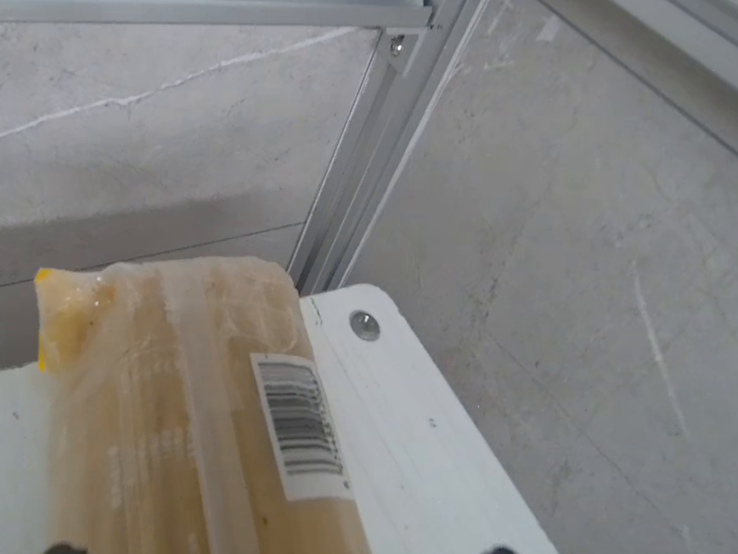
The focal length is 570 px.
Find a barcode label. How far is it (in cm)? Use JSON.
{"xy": [287, 378], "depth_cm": 16.0}
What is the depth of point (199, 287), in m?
0.167
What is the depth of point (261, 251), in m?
0.440
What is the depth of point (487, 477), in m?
0.196
